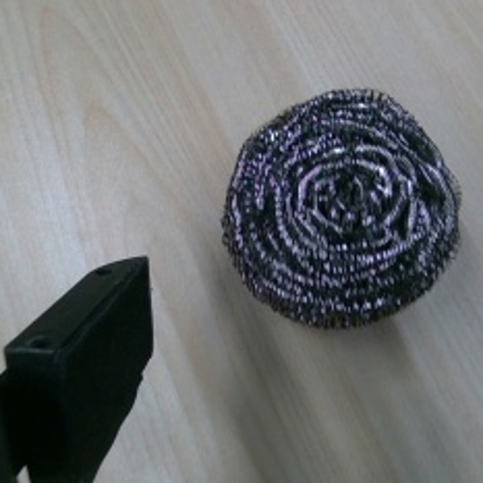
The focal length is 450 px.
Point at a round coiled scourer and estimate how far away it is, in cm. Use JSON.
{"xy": [343, 208], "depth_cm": 10.8}
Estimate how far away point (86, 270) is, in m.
0.140
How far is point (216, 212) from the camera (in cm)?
14.4
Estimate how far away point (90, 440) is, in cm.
6.8
